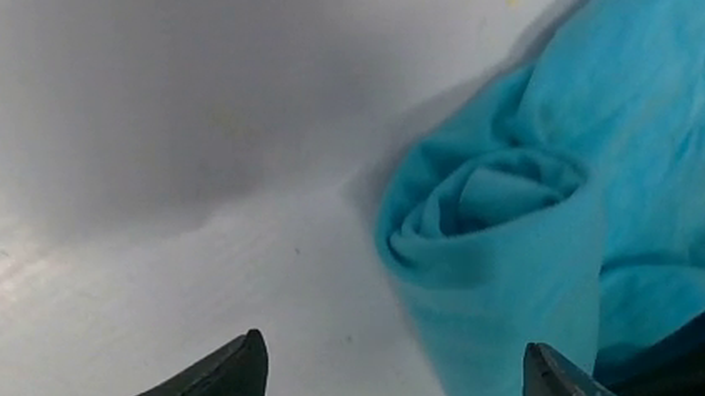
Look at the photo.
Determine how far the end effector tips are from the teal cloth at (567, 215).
0.072 m

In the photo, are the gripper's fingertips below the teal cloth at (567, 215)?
yes

